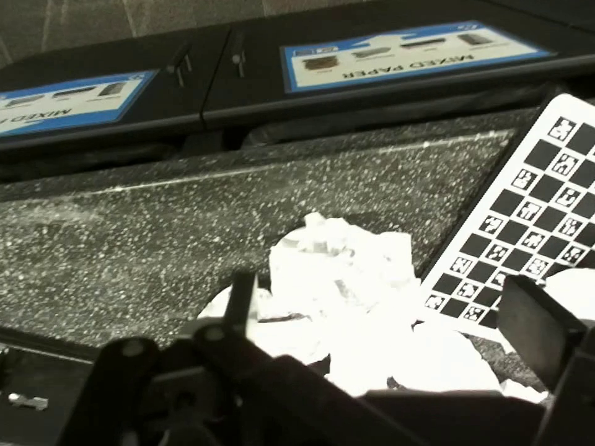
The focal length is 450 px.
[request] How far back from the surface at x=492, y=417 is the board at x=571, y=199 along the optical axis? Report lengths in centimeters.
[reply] 24.7
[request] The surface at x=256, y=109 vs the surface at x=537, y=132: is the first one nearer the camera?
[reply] No.
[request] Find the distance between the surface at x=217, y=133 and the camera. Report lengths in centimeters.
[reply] 47.8
